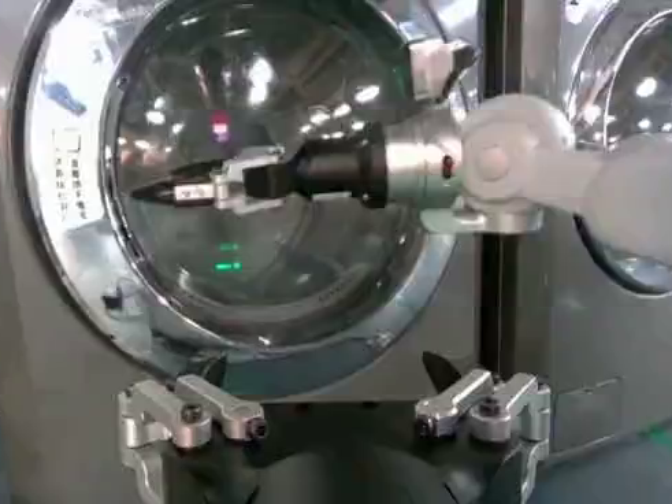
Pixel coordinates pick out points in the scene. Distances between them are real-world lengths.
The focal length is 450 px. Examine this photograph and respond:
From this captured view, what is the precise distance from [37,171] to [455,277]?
0.587 meters

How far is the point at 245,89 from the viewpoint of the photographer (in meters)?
0.545

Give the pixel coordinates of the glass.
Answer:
(282, 81)

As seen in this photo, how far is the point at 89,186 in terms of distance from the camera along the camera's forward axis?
46.7 cm

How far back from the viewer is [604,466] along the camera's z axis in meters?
0.854

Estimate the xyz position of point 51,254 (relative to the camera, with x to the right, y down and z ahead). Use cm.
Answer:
(-30.1, 0.2, 45.8)

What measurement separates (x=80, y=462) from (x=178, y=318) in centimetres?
19.9

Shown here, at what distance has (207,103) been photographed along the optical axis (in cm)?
52.9

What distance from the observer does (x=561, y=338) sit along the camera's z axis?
81.9cm

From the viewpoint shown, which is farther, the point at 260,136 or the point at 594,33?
the point at 594,33

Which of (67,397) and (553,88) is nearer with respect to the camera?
(67,397)

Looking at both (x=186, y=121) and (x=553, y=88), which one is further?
(x=553, y=88)

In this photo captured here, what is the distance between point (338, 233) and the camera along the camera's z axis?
1.978ft

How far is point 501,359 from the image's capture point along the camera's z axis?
0.789 meters

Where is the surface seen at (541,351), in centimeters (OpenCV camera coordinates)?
(35.5, 17.2, 80.1)

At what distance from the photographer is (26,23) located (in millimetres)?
422

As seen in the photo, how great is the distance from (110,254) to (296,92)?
0.296 m

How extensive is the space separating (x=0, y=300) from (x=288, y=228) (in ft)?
1.079
